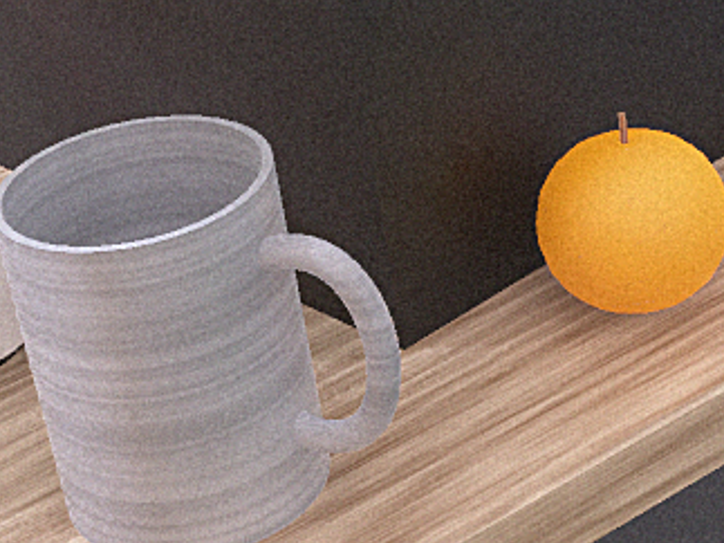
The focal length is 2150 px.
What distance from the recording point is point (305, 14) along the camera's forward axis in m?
0.677

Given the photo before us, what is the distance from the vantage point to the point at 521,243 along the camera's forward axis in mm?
743

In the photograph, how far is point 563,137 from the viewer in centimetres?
74.3

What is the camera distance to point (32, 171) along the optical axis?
64.1cm

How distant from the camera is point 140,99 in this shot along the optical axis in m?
0.781

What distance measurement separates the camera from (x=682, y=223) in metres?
0.684
